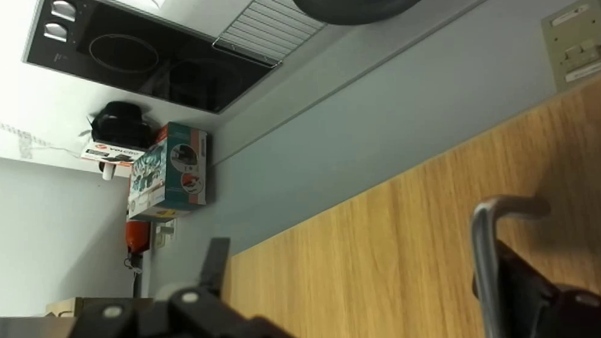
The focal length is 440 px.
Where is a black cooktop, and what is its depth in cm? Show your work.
Position in the image: (99, 41)
Edge pixels: (36, 20), (256, 82)
Size in the image = √((256 - 36)² + (82 - 20)²) = 229 px
True size ≈ 49.1 cm
Depth = focal length × true size / size in the image = 440 × 49.1 / 229 = 94.3 cm
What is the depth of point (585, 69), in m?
0.56
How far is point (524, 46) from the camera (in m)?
0.64
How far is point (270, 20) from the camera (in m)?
0.88
